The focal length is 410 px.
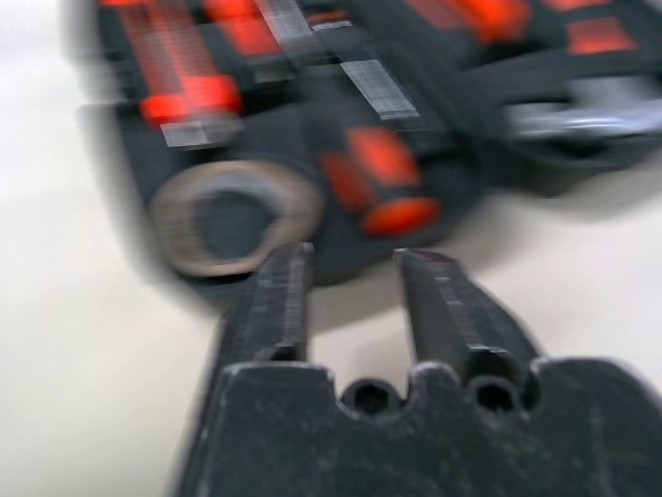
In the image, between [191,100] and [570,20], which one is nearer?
[191,100]

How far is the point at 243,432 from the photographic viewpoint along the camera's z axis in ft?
0.175

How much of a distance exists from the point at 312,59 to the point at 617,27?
163mm

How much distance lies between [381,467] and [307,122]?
6.09 inches

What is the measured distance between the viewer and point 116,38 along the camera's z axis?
0.204 meters

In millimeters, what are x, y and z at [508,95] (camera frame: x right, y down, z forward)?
(84, -70, 190)

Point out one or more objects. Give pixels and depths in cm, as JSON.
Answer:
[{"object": "tape roll", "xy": [229, 222], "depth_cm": 15.7}]

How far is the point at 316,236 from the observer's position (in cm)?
15.0

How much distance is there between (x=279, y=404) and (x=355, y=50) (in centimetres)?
19.4

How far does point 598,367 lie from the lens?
6.2cm

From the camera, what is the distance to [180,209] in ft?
0.512

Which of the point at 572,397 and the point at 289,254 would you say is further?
the point at 289,254

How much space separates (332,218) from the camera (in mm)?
154

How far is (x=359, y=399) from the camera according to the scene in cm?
6.4

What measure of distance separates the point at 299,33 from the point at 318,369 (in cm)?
20.0

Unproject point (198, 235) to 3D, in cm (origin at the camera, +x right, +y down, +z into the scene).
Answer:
(-4.9, -0.4, 15.2)

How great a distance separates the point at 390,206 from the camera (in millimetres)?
155

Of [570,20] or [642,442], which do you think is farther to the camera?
[570,20]
